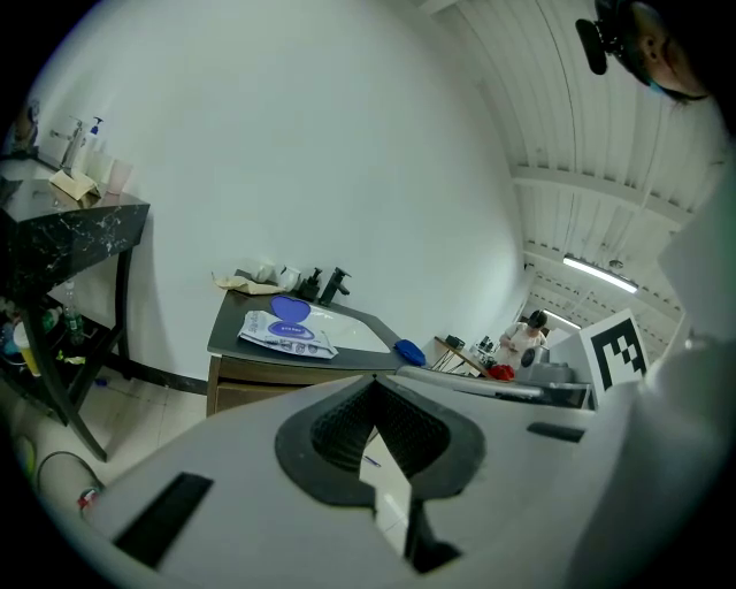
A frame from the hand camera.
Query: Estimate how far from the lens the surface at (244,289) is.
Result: 0.444 metres from the camera.
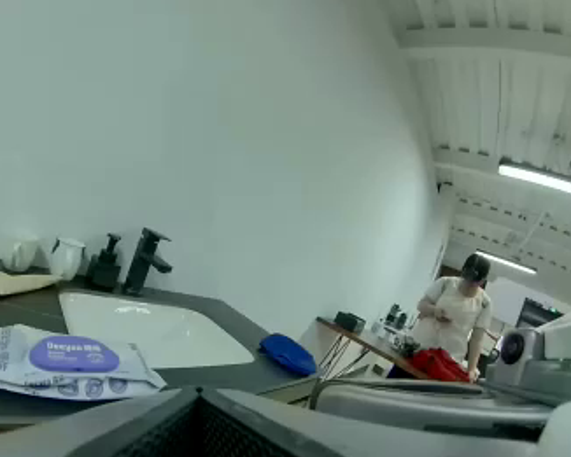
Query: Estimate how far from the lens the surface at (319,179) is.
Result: 1.308 metres from the camera.
